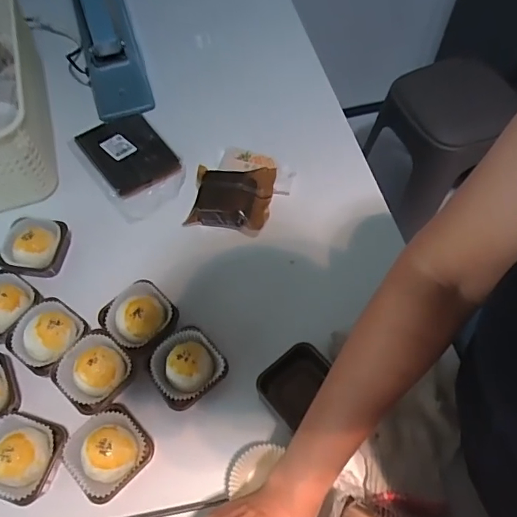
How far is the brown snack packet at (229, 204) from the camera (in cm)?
61.0
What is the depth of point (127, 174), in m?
0.662
